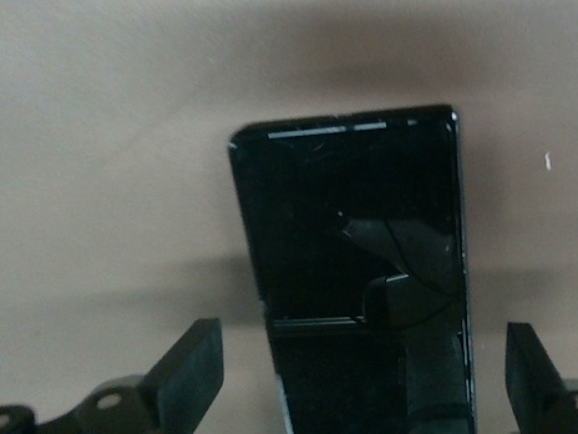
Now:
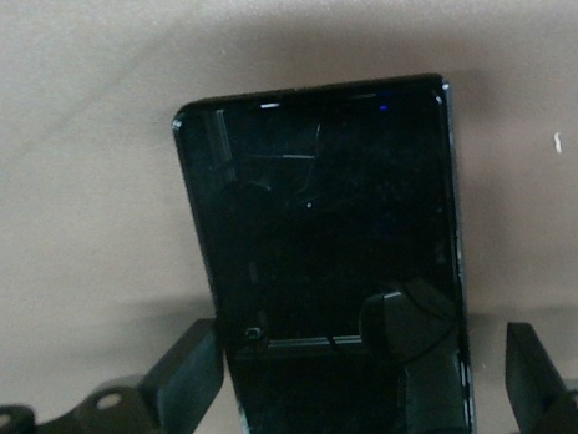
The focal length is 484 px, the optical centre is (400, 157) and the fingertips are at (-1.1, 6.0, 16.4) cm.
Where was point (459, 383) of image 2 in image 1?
[460, 362]
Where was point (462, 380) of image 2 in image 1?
[464, 360]
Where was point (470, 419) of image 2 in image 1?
[471, 396]
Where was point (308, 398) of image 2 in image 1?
[334, 372]
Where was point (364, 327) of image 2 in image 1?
[366, 309]
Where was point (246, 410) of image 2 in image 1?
[283, 380]
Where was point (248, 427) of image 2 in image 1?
[284, 394]
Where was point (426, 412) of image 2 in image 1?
[427, 389]
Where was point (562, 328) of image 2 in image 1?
[554, 288]
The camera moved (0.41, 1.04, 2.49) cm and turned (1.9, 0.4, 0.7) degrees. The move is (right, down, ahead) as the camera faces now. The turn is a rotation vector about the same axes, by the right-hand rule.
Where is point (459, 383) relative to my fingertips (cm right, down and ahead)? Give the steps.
Match in image 1: (460, 362)
Lens distortion: small
Without the rotation = (460, 362) rotated by (-1.9, -0.4, -0.7) degrees = (460, 380)
Parallax in y = 380 − 383 = -3 px, too small to triangulate
Depth ≈ 14.4 cm
Right of the camera = (x − centre x) × depth ÷ focal length = (459 − 400) × 14.4 ÷ 484 = 1.8 cm
Down from the camera = (y − centre y) × depth ÷ focal length = (383 − 157) × 14.4 ÷ 484 = 6.7 cm
From the fingertips = (right, down, depth) − fingertips = (1.8, 6.7, 14.4) − (-1.1, 6.0, 16.4) = (2.9, 0.7, -2.0) cm
Between the fingers? maybe
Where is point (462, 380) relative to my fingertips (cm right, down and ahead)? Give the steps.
Match in image 1: (464, 360)
Lens distortion: small
Without the rotation = (464, 360) rotated by (-1.9, -0.4, -0.7) degrees = (464, 378)
Parallax in x = 464 − 462 = 2 px, too small to triangulate
Depth ≈ 14.4 cm
Right of the camera = (x − centre x) × depth ÷ focal length = (462 − 400) × 14.4 ÷ 484 = 1.8 cm
Down from the camera = (y − centre y) × depth ÷ focal length = (380 − 157) × 14.4 ÷ 484 = 6.6 cm
From the fingertips = (right, down, depth) − fingertips = (1.8, 6.6, 14.4) − (-1.1, 6.0, 16.4) = (2.9, 0.6, -2.0) cm
Between the fingers? maybe
